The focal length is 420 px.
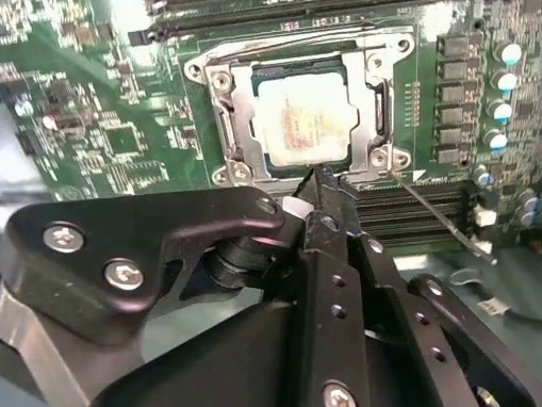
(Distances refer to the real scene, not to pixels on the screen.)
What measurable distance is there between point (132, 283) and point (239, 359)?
0.84 inches

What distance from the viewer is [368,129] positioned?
0.20 m

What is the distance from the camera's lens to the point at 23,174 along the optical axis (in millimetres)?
250

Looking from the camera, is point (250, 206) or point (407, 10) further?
point (407, 10)

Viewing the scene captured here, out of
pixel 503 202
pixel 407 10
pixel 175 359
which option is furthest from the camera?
pixel 503 202

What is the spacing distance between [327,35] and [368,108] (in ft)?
0.12

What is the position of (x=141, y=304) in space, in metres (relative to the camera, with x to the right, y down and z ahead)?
(-0.020, 0.016, 0.067)

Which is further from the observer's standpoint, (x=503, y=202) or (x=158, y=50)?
(x=503, y=202)

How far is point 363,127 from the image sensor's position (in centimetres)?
19.8

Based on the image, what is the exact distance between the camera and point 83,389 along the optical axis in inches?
2.42

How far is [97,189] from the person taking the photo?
0.23 meters

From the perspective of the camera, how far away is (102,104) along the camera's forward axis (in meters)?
0.21

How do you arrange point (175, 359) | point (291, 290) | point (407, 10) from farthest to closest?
point (407, 10), point (291, 290), point (175, 359)

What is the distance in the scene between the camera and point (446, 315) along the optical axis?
0.10 m

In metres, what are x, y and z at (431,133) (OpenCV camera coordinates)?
(0.079, -0.034, 0.204)

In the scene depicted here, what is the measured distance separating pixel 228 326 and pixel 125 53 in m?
0.16

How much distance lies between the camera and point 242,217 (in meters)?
0.10

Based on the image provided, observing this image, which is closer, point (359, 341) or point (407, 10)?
point (359, 341)

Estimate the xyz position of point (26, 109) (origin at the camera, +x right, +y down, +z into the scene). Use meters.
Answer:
(-0.118, -0.045, 0.212)

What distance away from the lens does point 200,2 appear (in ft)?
0.59

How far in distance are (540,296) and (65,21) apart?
0.26 m

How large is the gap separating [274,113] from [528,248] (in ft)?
0.54

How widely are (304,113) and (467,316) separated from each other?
12.0 cm
